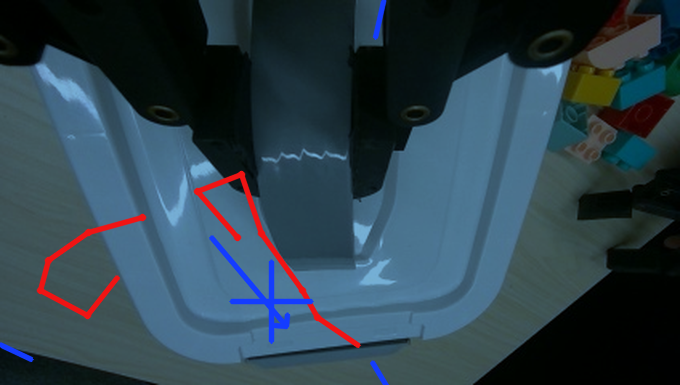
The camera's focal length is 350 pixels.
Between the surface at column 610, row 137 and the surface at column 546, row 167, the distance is 4.9 cm.
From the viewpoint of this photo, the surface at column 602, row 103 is 24.2 cm away.
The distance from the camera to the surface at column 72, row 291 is 30.0 cm.
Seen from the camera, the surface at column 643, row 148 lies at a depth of 26.8 cm.
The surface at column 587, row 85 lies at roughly 23.5 cm from the camera.
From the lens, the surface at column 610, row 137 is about 27.0 cm away.
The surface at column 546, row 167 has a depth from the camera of 30.0 cm.
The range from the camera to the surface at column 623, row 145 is 26.5 cm.
